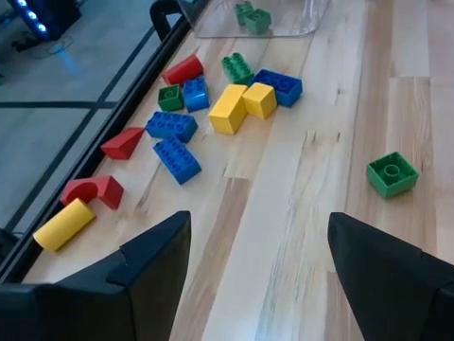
(1) Reading the picture upward from its lower edge, which comes last, the red wedge-like block near (x=119, y=147) or the yellow oblong block near (x=73, y=218)?
Options: the yellow oblong block | the red wedge-like block
Solution: the red wedge-like block
(2) To set a cup at the far left of the pair in the image, next to which object should it go, the green block near (x=392, y=175) or the red wedge-like block near (x=119, y=147)?
Options: the red wedge-like block | the green block
Solution: the red wedge-like block
(3) If the arm must stay on the far side of the green block near (x=392, y=175) from the yellow oblong block near (x=73, y=218), which side of the green block near (x=392, y=175) should it be on, right or left?
Options: right | left
Solution: right
(4) Swiping the blue block near (x=180, y=162) away from the gripper: right or left, from the camera's view?
Options: left | right
Solution: left
(5) If the blue block near (x=180, y=162) were shoved straight toward the yellow oblong block near (x=73, y=218), which way would it slide in the camera's view, right or left?
Options: left | right
Solution: left
